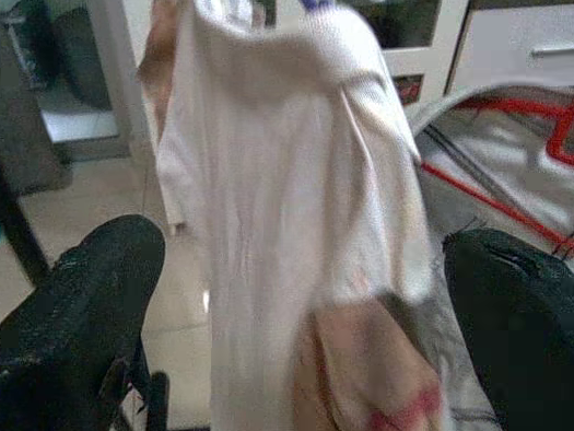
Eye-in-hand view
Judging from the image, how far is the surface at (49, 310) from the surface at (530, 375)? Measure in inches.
Just about 3.0 in.
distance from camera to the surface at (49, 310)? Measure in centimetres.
About 6.3 cm.
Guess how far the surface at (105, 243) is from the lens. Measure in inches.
Maybe 3.1 in.
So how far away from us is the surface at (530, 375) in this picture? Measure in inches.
Approximately 2.9 in.
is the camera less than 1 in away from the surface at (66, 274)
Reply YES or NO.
NO
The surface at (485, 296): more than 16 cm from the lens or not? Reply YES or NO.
NO
